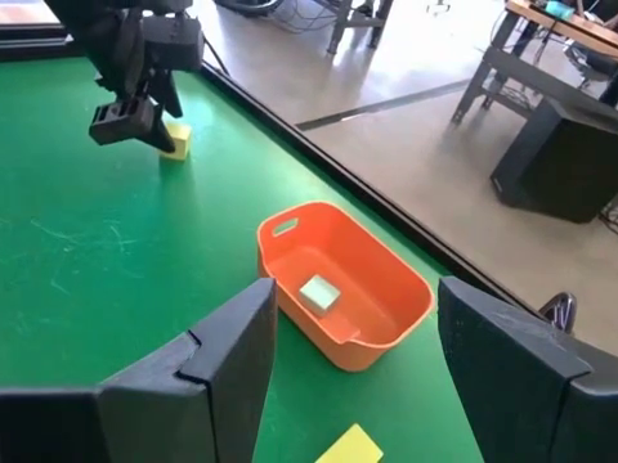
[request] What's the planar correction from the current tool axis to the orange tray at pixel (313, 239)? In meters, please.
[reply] left 0.026 m, down 0.107 m
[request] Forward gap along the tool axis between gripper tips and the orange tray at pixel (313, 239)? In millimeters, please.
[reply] 307 mm
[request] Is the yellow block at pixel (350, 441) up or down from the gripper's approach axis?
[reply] down
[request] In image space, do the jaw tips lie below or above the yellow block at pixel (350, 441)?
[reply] above
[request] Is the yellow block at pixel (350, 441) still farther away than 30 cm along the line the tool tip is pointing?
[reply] nope
